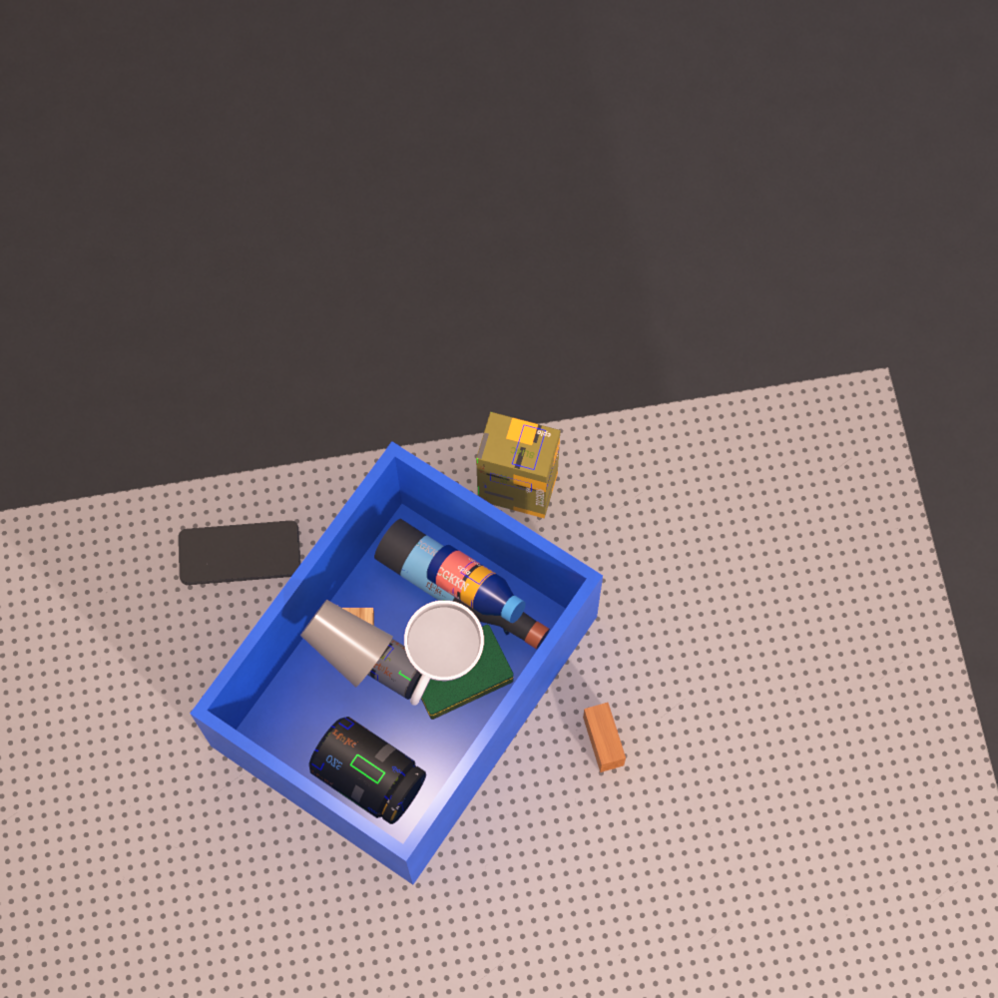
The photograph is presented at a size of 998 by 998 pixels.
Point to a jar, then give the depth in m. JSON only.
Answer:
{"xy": [366, 769], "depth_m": 2.327}

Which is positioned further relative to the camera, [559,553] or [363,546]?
[363,546]

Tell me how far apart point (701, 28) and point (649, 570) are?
54.32 inches

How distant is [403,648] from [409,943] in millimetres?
347

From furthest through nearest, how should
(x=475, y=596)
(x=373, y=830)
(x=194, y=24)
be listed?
(x=194, y=24) → (x=475, y=596) → (x=373, y=830)

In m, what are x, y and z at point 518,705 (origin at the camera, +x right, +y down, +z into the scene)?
(0.022, 0.238, 2.298)

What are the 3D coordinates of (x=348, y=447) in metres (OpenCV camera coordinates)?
(-0.245, -0.084, 3.247)

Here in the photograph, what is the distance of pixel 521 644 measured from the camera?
246.2 cm

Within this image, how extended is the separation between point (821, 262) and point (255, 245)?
0.956 metres

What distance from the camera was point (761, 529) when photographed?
8.248 ft

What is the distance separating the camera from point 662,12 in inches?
138.70

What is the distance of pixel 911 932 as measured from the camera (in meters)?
2.343

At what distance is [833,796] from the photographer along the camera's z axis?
239.8 cm

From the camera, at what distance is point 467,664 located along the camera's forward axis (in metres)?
2.365

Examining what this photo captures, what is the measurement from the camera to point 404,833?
238.3 cm

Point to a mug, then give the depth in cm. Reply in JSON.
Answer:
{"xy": [442, 643], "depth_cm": 236.6}

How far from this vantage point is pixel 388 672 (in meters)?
2.372

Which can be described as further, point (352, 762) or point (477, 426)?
point (477, 426)

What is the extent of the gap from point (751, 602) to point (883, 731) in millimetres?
224
